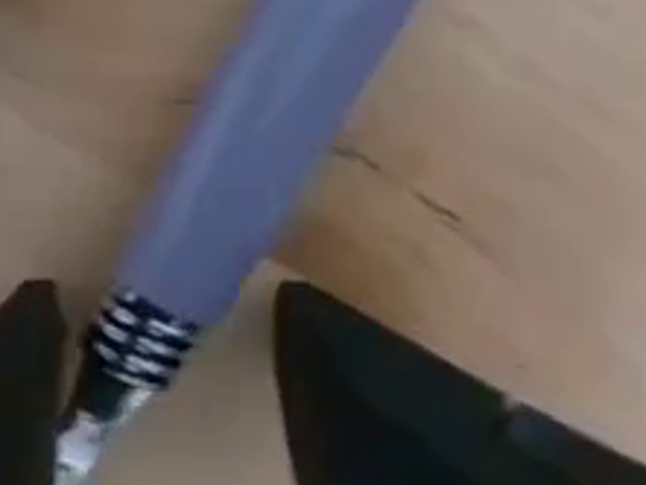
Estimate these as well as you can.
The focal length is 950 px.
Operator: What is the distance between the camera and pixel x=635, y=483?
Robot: It's 7 cm away.
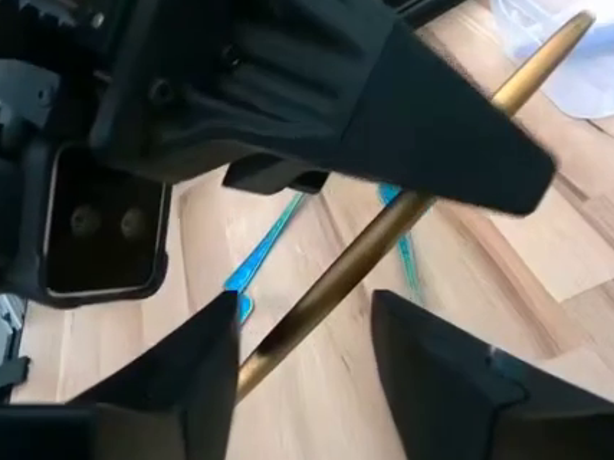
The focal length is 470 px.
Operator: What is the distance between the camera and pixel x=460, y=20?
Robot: It's 44 cm away.
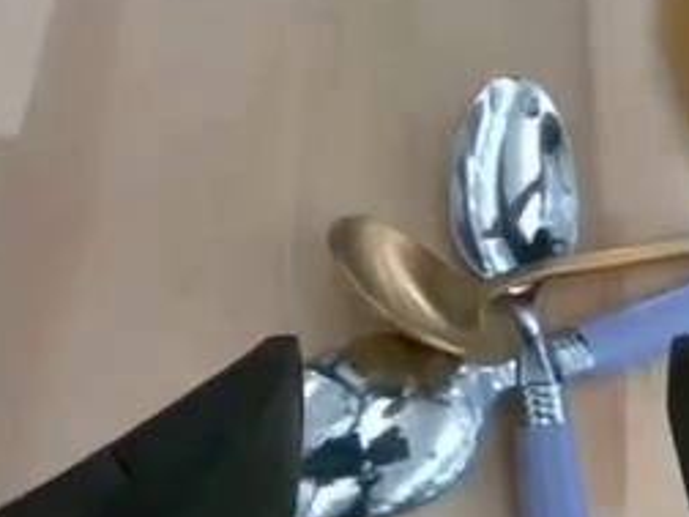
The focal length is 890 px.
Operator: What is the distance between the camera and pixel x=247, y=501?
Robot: It's 8 cm away.
